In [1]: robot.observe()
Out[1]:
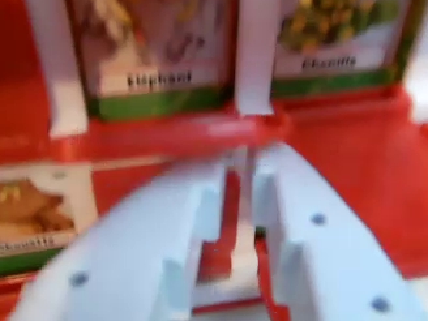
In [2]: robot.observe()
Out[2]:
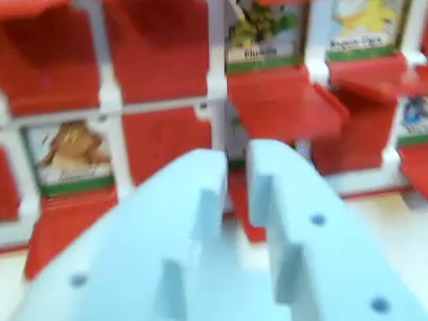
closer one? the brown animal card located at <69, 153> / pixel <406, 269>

The brown animal card located at <69, 153>.

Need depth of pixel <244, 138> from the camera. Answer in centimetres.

15 cm.

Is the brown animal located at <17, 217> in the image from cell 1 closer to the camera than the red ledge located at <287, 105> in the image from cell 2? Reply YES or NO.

YES.

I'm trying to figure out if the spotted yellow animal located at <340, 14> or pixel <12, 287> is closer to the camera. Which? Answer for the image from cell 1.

The spotted yellow animal located at <340, 14>.

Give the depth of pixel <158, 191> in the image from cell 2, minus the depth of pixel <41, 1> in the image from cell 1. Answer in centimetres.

3 cm.

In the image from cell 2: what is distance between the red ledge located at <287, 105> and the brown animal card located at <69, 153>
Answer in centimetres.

7 cm.

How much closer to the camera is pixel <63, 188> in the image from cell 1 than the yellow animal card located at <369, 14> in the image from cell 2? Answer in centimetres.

5 cm.

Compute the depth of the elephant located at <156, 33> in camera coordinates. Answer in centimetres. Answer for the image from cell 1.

7 cm.

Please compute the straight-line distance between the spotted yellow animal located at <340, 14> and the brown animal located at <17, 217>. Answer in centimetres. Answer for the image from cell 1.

7 cm.

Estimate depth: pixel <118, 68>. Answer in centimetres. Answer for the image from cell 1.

7 cm.

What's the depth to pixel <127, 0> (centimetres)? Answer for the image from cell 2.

11 cm.

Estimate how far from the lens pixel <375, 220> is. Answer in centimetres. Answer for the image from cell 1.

6 cm.

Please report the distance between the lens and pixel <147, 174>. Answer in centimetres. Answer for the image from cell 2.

15 cm.

